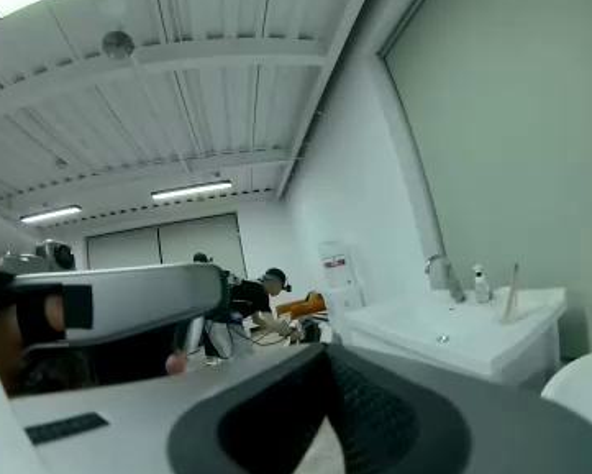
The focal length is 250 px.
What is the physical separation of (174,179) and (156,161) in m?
0.666

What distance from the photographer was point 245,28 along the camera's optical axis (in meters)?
1.456

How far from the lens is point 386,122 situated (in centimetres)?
139.6

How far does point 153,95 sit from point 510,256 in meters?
2.855

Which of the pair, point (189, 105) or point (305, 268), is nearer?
point (189, 105)

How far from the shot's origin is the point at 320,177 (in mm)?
2810

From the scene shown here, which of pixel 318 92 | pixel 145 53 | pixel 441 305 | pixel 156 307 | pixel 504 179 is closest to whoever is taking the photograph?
pixel 156 307

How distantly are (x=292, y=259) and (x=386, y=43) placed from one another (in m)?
3.991

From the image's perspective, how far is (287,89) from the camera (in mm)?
2215

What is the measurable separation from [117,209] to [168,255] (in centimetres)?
131.7

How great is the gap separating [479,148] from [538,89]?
0.388 metres

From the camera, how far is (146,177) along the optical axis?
316.3cm

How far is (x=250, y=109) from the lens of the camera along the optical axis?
245.0 centimetres

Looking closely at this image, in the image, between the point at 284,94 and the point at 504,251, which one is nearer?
the point at 504,251

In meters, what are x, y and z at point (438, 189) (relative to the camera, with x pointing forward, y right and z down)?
(1.269, 0.822, -0.276)

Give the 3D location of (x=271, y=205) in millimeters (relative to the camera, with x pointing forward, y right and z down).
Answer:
(4966, -499, -619)

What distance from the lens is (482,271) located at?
41.16 inches

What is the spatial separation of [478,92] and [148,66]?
2018 millimetres

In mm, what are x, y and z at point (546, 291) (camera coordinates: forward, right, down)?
(616, 893, 212)

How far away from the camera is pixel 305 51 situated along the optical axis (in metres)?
1.601

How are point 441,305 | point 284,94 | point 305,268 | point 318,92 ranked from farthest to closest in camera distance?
point 305,268 → point 284,94 → point 318,92 → point 441,305

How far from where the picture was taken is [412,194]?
4.393 feet

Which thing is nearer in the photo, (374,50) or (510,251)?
(510,251)
